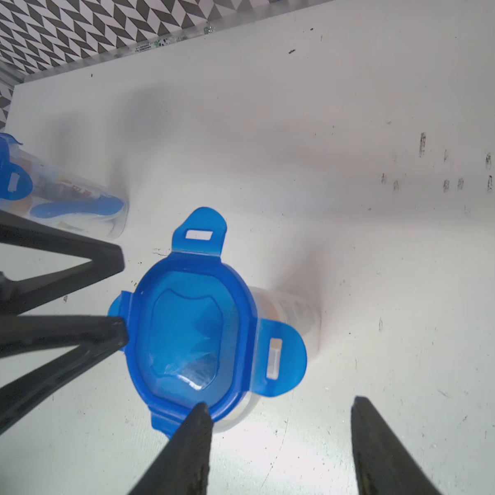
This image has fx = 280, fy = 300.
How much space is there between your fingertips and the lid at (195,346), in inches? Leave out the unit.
2
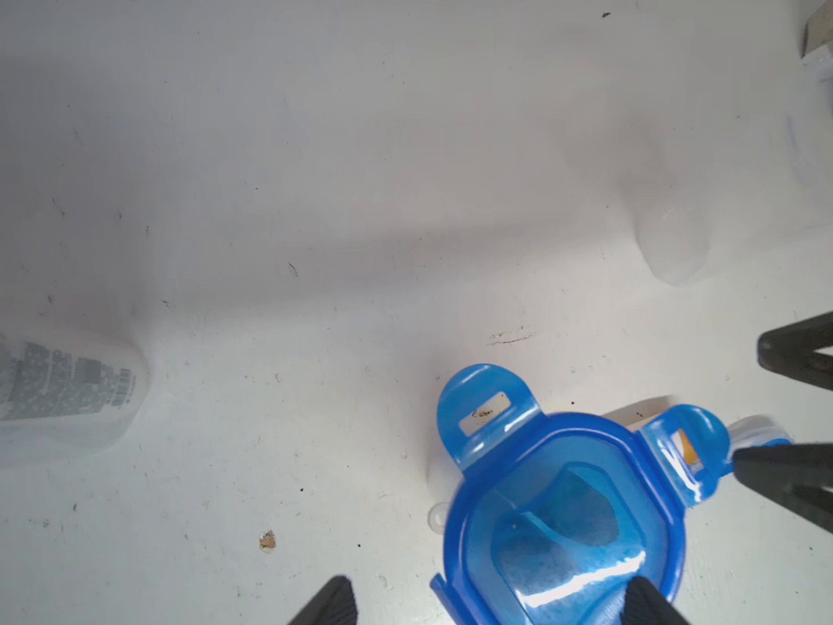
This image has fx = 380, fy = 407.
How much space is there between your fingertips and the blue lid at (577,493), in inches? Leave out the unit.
2
